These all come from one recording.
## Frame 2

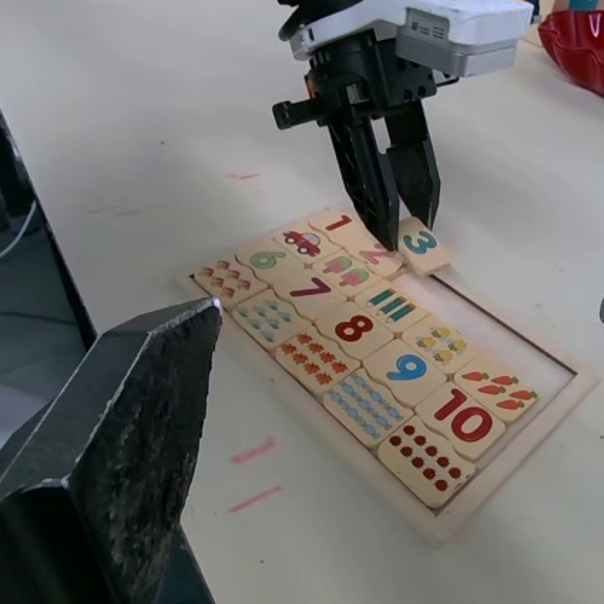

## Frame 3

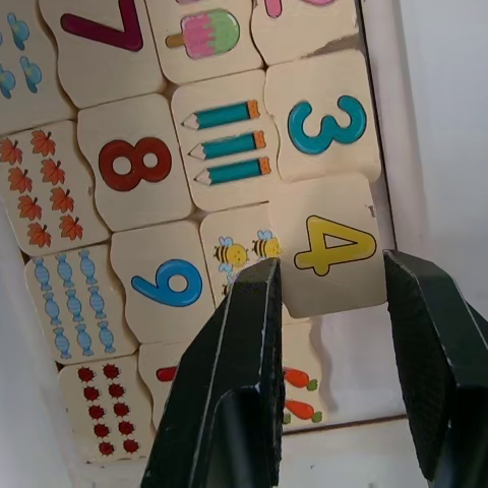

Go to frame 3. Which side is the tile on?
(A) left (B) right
A
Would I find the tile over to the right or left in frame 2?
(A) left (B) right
B
